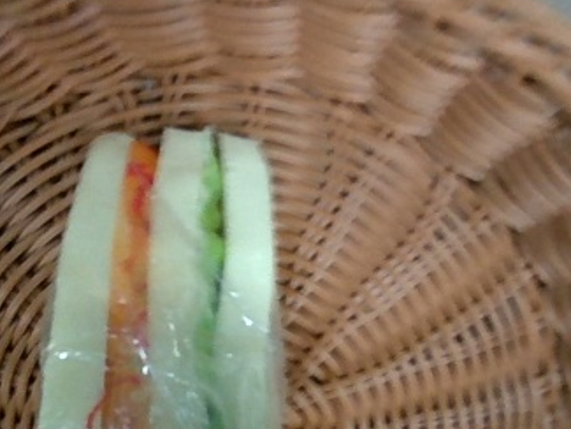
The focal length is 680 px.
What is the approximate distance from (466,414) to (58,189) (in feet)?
0.452

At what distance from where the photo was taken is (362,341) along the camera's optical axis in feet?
0.663

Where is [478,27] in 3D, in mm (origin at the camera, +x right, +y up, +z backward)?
(42, 41, -149)

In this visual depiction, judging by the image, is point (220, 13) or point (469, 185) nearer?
point (220, 13)

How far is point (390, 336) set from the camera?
0.660 feet

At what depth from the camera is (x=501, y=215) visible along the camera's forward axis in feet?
0.645

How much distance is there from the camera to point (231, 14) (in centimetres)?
16.4

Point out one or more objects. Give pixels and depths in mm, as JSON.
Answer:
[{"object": "wrapped sandwich", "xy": [155, 375], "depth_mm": 140}]

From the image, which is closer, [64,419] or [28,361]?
[64,419]

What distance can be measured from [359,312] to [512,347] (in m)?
0.048

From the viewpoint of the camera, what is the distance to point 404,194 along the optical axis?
19.7 centimetres

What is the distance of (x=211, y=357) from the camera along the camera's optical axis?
0.144 m

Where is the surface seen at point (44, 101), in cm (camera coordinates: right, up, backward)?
(-6.8, 3.2, -18.8)

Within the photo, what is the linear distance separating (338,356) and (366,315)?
1.5 centimetres

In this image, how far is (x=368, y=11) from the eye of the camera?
0.156 m

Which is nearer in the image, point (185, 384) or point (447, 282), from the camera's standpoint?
point (185, 384)

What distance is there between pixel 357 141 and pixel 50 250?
95 mm

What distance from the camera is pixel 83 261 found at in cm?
15.0
